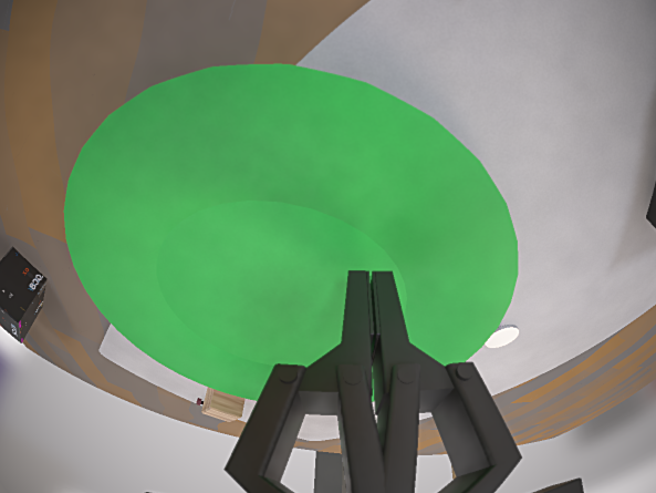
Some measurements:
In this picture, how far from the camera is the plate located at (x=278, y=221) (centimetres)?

~9.4 centimetres

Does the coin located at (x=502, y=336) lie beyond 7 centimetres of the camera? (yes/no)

Yes

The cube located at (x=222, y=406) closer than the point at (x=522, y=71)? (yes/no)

No

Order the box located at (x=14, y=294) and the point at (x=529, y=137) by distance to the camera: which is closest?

The point at (x=529, y=137)

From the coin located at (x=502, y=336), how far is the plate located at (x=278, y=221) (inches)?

~5.3 inches

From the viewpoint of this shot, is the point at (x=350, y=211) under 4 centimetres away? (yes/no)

No

